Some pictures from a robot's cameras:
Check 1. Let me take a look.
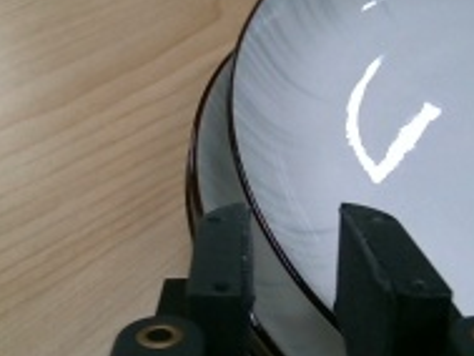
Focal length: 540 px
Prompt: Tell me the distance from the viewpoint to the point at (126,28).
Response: The point at (126,28) sits about 239mm away.

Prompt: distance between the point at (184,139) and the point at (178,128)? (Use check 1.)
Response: Looks like 6mm.

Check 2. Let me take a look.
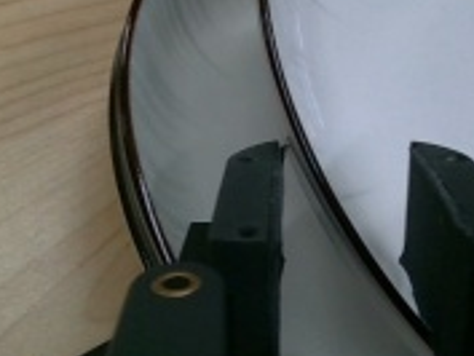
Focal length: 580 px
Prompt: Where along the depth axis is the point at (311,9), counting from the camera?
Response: The depth is 148mm.

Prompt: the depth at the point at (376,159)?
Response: Approximately 134mm.

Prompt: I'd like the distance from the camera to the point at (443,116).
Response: Maybe 157mm.

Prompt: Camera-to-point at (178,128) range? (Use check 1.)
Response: Close to 202mm.

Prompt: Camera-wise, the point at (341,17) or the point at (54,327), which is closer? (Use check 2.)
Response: The point at (54,327) is nearer.

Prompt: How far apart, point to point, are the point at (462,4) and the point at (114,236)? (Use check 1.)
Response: I'd say 147mm.

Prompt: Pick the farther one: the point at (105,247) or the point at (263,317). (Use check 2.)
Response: The point at (105,247), I'd say.

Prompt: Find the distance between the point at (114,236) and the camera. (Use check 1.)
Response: 168mm from the camera.

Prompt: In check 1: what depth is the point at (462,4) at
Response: Its depth is about 198mm.

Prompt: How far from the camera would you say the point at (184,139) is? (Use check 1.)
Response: Looks like 198mm.

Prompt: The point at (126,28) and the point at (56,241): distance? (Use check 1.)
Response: Around 112mm, point to point.

